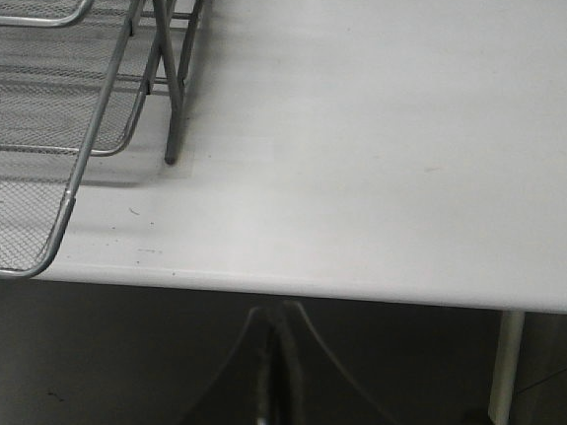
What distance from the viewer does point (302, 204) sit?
0.431m

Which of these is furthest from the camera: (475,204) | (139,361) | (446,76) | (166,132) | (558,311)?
(139,361)

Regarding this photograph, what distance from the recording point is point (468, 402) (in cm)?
94.4

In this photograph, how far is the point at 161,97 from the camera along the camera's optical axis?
0.492 m

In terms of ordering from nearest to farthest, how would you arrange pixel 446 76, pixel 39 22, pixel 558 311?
pixel 39 22
pixel 558 311
pixel 446 76

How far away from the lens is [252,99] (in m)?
0.494

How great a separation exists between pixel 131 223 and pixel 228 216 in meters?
0.083

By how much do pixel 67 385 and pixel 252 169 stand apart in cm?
78.1

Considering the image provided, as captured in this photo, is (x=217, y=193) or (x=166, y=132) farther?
(x=166, y=132)

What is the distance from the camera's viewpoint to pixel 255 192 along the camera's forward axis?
1.431ft

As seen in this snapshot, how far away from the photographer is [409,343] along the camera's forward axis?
3.009 feet

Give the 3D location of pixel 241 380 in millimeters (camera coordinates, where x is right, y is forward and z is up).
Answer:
(-7, 81, -28)

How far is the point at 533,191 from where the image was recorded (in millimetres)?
441

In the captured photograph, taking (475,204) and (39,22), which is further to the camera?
(475,204)

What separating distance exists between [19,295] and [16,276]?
0.723m

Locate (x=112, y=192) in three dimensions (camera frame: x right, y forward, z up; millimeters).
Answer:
(-153, 433, 18)

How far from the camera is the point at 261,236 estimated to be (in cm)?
41.4

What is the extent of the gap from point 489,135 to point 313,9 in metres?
0.248

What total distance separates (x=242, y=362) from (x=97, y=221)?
0.366 m

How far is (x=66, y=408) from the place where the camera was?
0.982 metres

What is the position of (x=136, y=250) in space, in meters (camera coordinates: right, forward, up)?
(-0.123, 0.404, -0.032)

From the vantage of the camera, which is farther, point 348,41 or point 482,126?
point 348,41

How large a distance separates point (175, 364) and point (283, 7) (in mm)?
696
